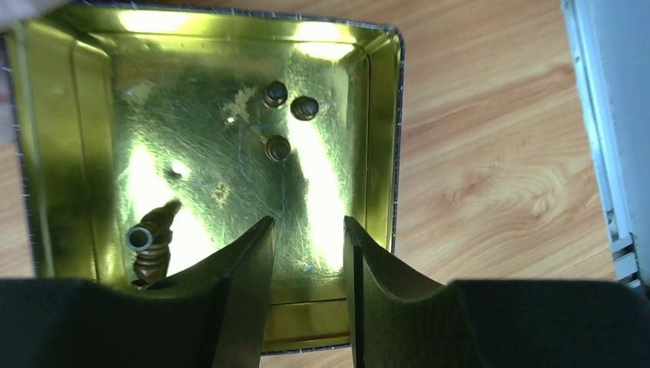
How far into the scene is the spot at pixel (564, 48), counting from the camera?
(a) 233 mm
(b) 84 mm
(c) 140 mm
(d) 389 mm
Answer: a
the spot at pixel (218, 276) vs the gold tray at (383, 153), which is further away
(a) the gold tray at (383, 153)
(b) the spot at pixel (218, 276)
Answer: a
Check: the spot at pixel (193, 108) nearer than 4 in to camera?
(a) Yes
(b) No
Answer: b
